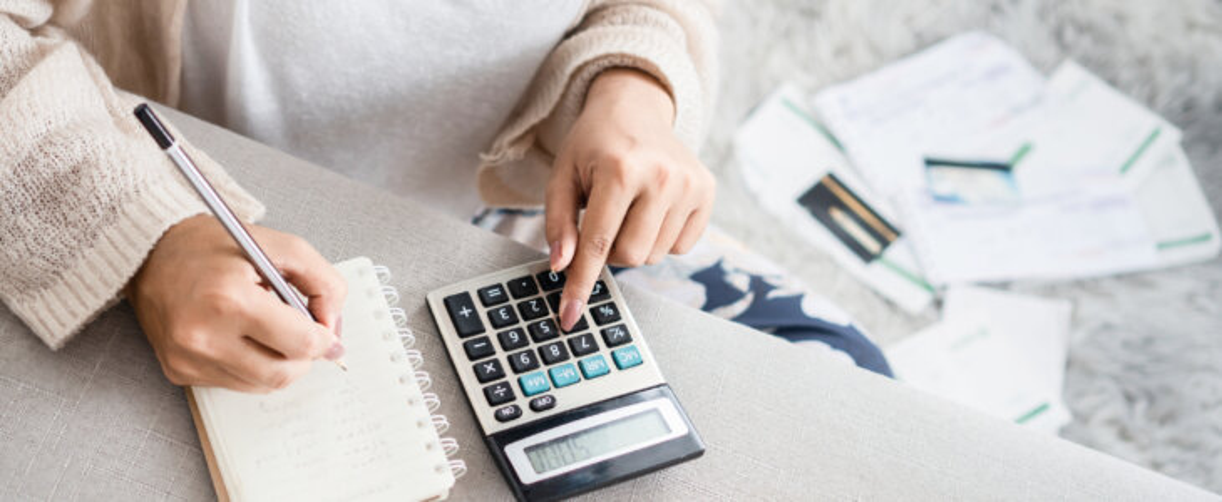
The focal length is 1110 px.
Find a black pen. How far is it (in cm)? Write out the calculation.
Location: (223, 211)
Opposite edges: (139, 107), (347, 368)
Span in the image = sqrt((347 - 139)^2 + (368 - 107)^2) = 334 px
Actual span: about 13.5 cm
Distance = focal length * actual span / span in the image = 1110 * 13.5 / 334 = 44.9 cm
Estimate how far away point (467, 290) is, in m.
0.541
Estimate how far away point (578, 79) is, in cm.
64.7
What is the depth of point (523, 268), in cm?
55.4
